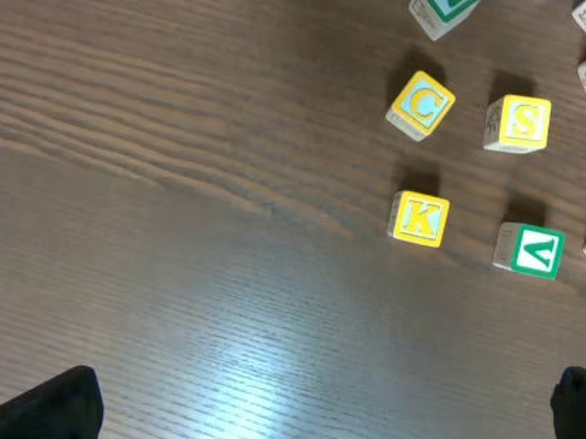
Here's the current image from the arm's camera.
lateral gap from the gripper to the yellowish cube at (419, 215): Right: 0.060 m
remaining stroke from the jaw tips to the yellowish cube at (419, 215): 0.190 m
